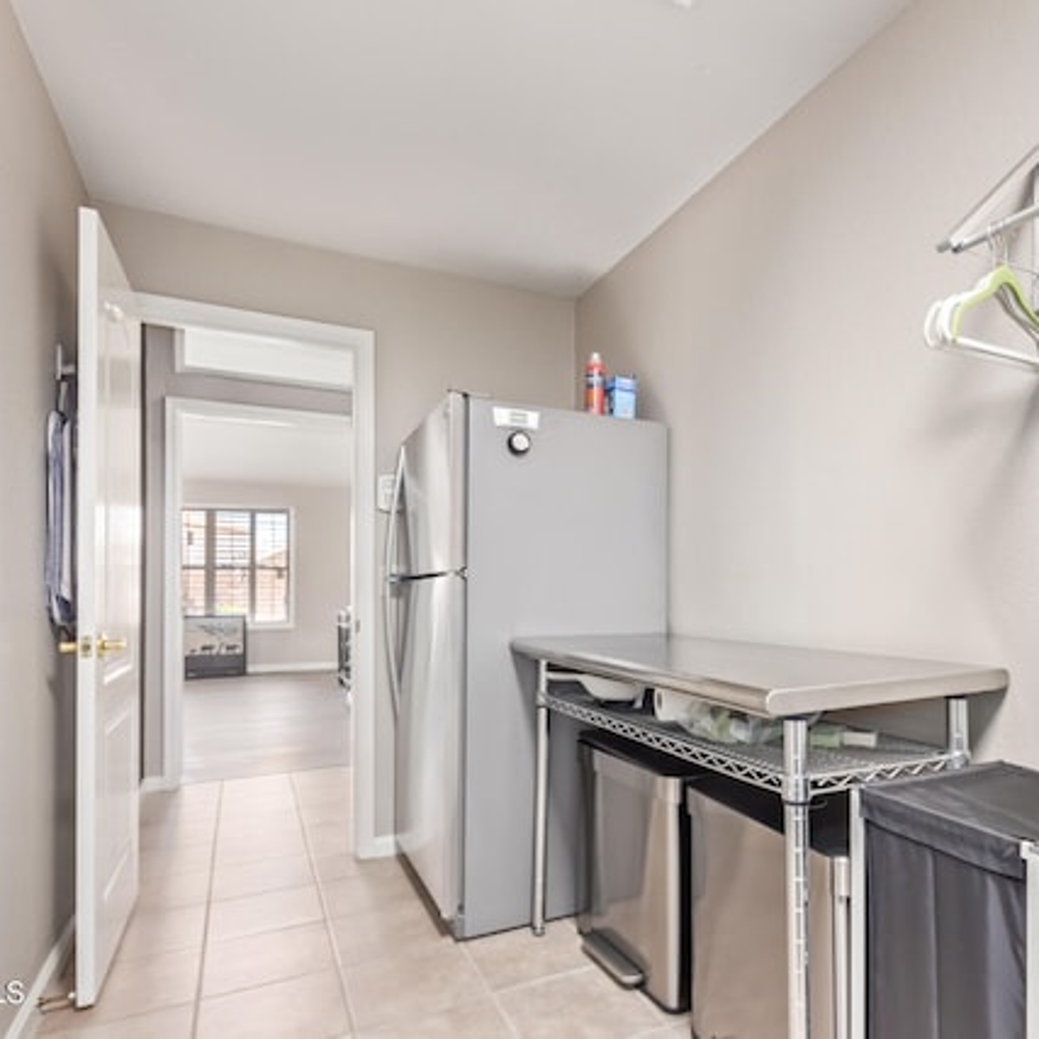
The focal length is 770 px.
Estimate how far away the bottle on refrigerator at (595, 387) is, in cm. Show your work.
Edge pixels: (595, 352), (595, 414)
Real size ≈ 22.9 cm
Size in pixels = 414 - 352 = 62 px
Depth = focal length × real size / size in pixels = 770 × 22.9 / 62 = 284.4 cm
